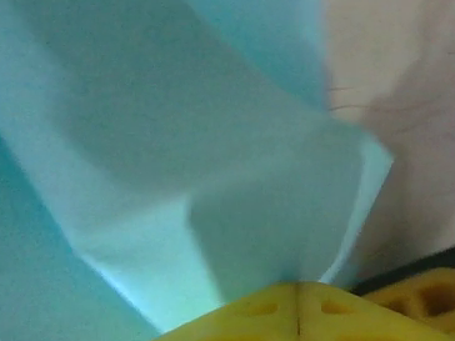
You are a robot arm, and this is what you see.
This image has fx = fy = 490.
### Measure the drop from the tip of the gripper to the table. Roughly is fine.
17 mm

